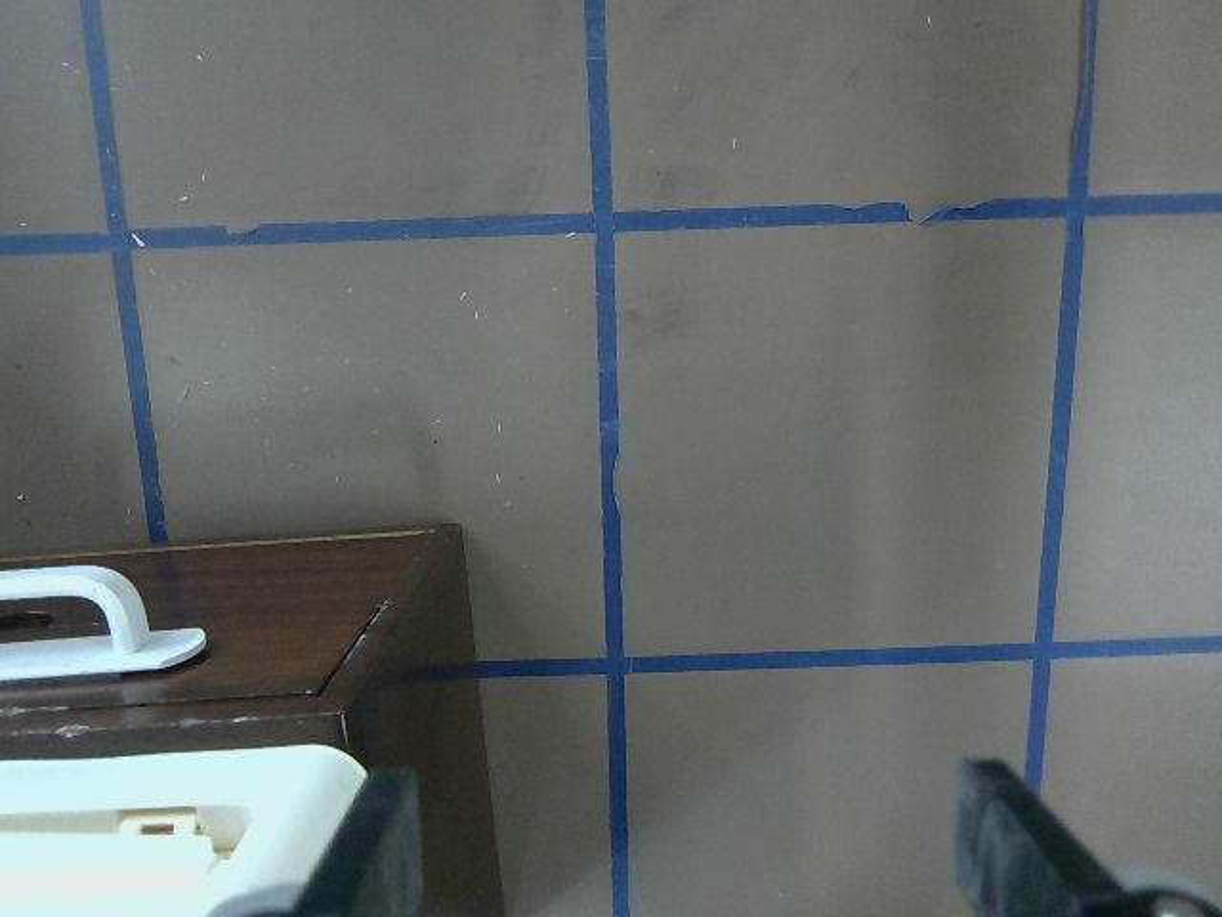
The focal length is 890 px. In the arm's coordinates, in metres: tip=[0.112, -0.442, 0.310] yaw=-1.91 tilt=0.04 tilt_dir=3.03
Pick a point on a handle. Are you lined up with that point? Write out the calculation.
Handle: pixel (100, 583)
Where the gripper would land: (636, 487)
Gap right in the picture ≈ -0.210 m
Gap up in the picture ≈ -0.009 m
Picture right, in the arm's axes = (cos(yaw), sin(yaw)) = (cos(-1.91), sin(-1.91)) = (-0.333, -0.943)
Picture up, in the arm's axes = (-sin(yaw), cos(yaw)) = (0.943, -0.333)
Move = gap right * picture right + gap up * picture up = -0.210 * (-0.333, -0.943) + (-0.009) * (0.943, -0.333) = (0.061, 0.201) m
Target = tip + move = (0.112, -0.442) + (0.061, 0.201) = (0.173, -0.241) m
Distance to move = sqrt(0.061^2 + 0.201^2) = 0.210 m
Lined up (within 0.02 m)? 0.210 >= 0.02, so no
